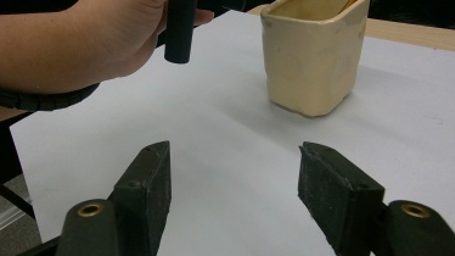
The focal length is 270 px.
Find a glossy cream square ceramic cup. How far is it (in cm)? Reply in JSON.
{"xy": [313, 35], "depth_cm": 22.6}
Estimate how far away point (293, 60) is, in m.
0.256
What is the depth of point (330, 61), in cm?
24.1
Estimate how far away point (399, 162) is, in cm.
23.3
